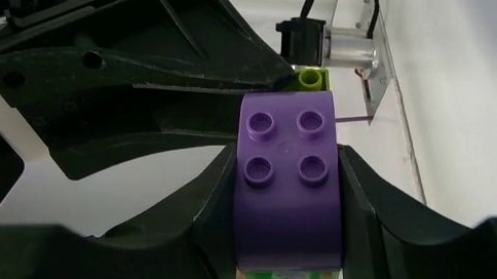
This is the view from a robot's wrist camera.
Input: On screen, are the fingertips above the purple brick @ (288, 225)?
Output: Yes.
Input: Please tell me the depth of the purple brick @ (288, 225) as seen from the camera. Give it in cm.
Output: 11.2 centimetres.
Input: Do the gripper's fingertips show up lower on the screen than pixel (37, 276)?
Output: No.
